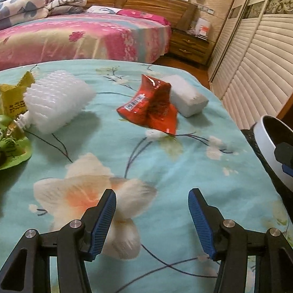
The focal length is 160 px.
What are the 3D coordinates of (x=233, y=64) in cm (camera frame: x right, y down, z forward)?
(65.5, -62.4, 103.1)

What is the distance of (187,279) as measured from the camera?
0.345ft

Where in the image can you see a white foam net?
(57, 104)

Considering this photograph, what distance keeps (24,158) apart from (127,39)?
760mm

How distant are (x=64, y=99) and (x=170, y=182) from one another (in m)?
0.143

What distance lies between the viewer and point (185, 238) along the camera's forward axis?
13.3cm

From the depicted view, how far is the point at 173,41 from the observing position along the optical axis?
1.747 meters

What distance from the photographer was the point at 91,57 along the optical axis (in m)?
0.534

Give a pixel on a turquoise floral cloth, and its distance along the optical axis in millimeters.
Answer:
[150,154], 188 millimeters

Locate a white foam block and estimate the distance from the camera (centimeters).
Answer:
(188, 99), 23.0 centimeters

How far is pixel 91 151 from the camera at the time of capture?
0.566 feet

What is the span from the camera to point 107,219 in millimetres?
96

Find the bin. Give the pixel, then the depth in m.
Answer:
(269, 148), 0.222 m

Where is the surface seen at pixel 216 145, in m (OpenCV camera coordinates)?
(0.102, -0.001, 0.231)

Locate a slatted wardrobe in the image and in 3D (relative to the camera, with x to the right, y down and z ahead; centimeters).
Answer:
(261,56), at (58.4, -46.7, 61.0)

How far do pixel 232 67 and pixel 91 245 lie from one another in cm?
137.1

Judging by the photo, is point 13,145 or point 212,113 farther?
point 212,113

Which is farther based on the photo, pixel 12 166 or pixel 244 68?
pixel 244 68

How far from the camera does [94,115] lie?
209 millimetres

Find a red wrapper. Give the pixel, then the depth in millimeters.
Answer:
[150,106], 211 millimeters

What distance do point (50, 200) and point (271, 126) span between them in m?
0.415

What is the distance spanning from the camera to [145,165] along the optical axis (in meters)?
0.177

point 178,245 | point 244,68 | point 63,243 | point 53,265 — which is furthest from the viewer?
point 244,68
